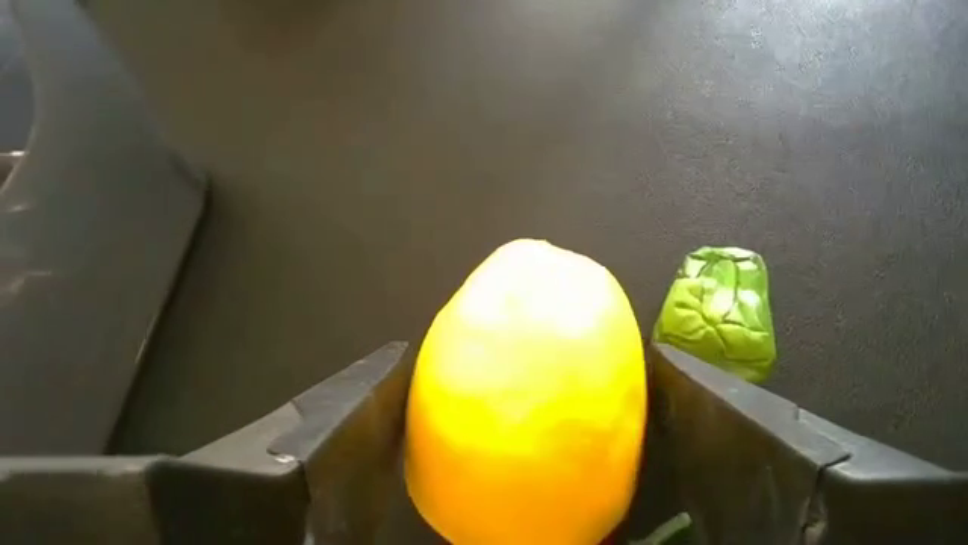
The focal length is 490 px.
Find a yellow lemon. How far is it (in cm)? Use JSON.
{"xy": [525, 406], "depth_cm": 8.5}
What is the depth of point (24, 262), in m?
0.10
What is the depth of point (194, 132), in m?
0.18
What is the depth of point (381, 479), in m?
0.09
